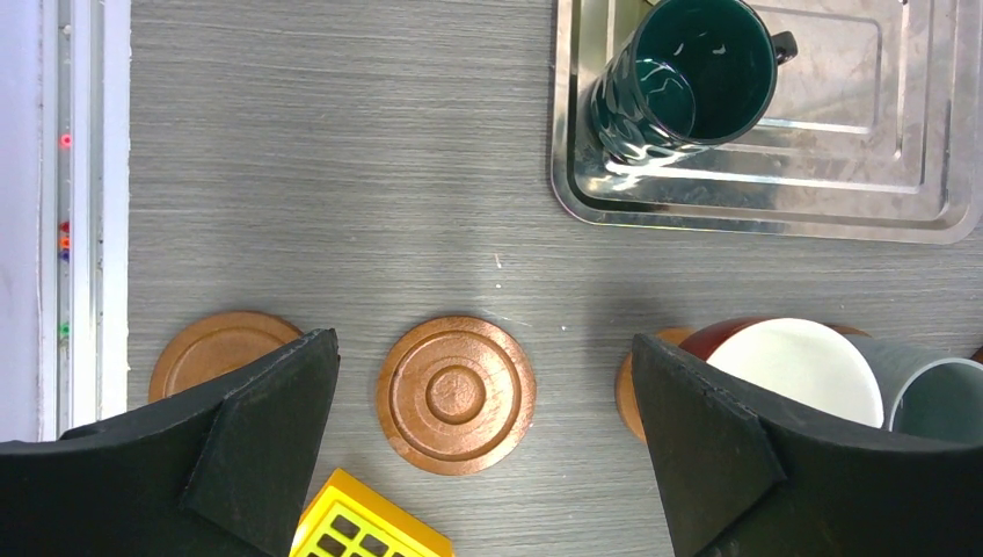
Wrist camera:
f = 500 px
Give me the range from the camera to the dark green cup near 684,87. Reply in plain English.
The dark green cup near 684,87 appears at a camera distance of 14.0 inches.
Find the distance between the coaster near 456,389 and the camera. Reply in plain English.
In camera coordinates, the coaster near 456,389 has a depth of 13.6 inches.
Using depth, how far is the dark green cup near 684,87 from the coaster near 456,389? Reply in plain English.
distance from the dark green cup near 684,87 to the coaster near 456,389 is roughly 10.5 inches
